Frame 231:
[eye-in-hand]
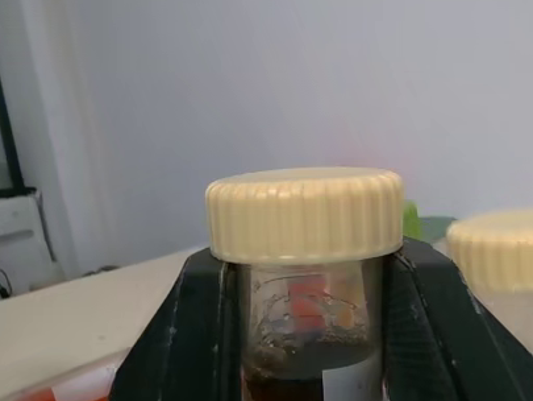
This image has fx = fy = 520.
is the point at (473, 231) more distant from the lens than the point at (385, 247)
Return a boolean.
true

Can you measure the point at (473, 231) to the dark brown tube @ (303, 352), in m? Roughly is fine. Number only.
0.06

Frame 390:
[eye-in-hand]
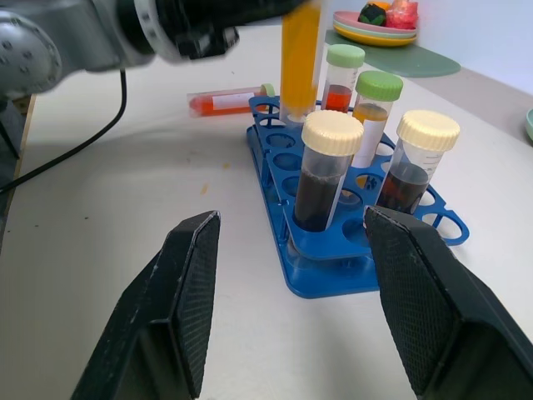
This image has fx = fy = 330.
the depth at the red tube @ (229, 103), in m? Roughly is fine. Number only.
0.43

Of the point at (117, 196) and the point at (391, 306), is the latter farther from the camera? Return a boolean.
false

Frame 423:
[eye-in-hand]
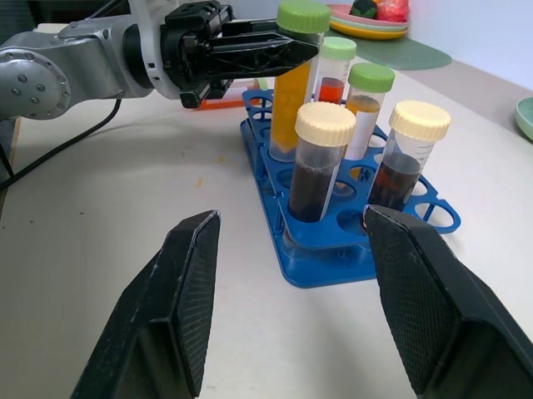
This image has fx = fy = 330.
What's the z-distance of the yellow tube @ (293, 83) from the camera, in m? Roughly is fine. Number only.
0.24

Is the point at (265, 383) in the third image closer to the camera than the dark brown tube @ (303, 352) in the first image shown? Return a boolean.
false

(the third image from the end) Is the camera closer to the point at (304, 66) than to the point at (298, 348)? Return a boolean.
false

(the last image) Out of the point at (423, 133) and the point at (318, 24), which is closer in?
point at (423, 133)

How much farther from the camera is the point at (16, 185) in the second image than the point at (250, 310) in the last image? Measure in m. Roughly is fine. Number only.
0.08

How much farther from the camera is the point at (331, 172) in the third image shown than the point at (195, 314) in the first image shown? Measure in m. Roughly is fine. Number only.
0.13

